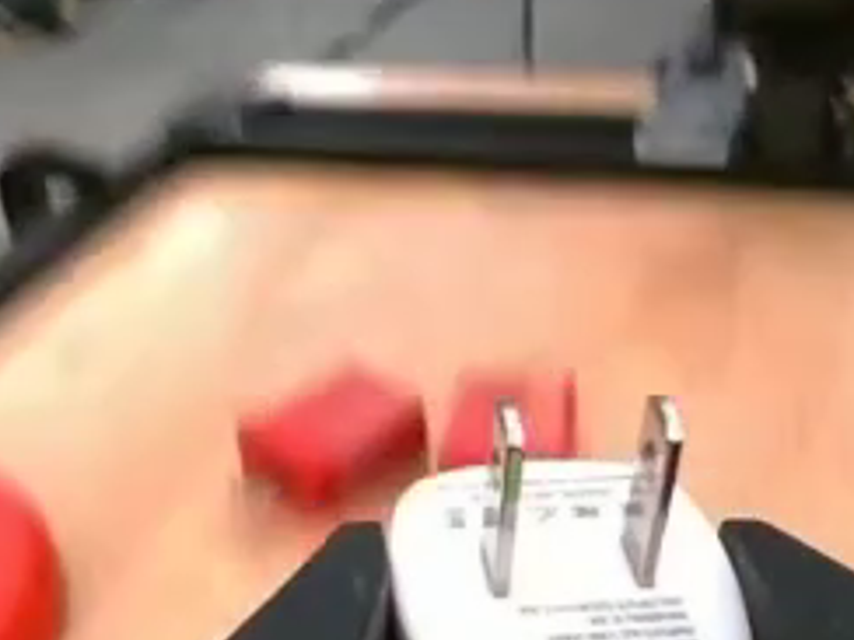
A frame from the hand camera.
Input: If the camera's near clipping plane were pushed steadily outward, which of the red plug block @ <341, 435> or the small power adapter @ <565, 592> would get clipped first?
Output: the small power adapter
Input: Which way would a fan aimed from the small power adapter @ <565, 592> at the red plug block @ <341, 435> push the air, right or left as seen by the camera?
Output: left
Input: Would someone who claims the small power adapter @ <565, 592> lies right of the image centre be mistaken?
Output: no
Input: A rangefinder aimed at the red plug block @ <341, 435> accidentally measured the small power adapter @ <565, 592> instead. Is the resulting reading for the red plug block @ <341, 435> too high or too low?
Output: too low
